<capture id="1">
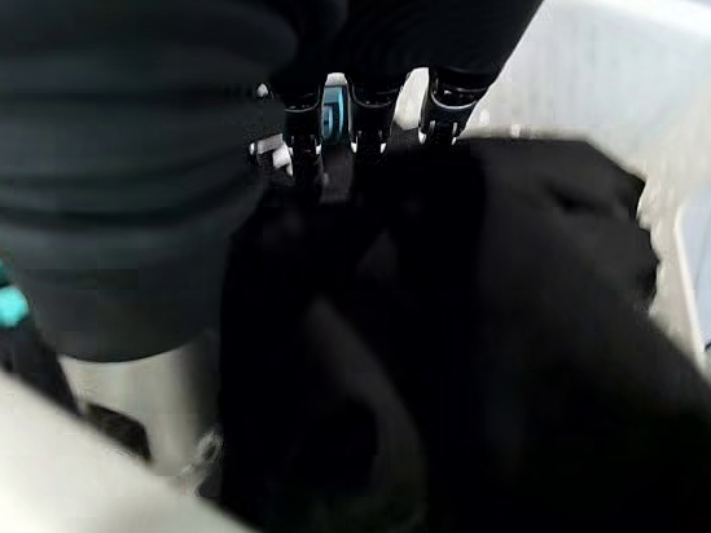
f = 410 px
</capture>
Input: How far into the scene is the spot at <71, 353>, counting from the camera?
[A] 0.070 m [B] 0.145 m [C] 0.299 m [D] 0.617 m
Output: A
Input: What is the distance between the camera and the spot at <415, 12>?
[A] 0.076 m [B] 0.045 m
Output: A
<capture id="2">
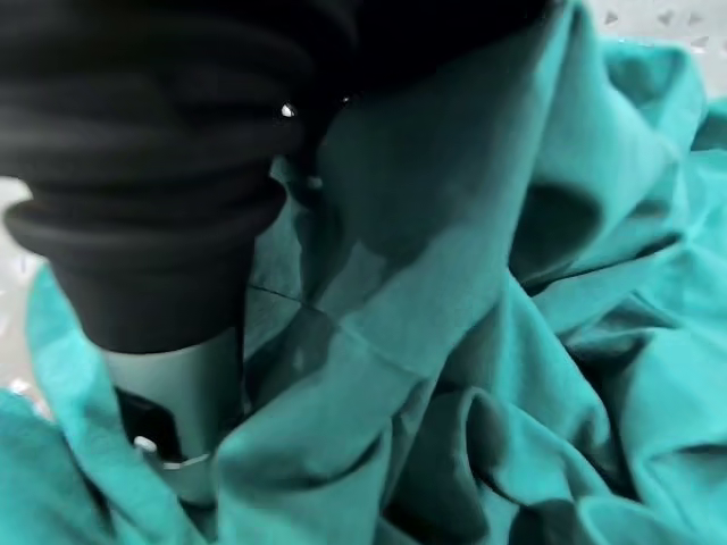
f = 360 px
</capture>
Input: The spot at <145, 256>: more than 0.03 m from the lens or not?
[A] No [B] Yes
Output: B
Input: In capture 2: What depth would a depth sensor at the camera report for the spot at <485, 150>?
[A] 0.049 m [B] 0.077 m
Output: B
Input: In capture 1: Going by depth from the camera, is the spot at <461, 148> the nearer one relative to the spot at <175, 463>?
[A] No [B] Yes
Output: A
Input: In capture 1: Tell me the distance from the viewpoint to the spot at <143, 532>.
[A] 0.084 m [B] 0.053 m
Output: A
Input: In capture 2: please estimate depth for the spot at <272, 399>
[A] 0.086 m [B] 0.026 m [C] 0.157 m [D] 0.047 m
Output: A
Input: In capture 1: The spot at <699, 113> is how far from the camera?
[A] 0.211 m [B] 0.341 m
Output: A
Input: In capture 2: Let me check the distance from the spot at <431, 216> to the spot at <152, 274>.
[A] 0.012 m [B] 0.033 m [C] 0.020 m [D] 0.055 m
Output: D
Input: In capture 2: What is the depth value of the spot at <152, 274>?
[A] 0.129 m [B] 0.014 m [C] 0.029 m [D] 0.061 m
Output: D
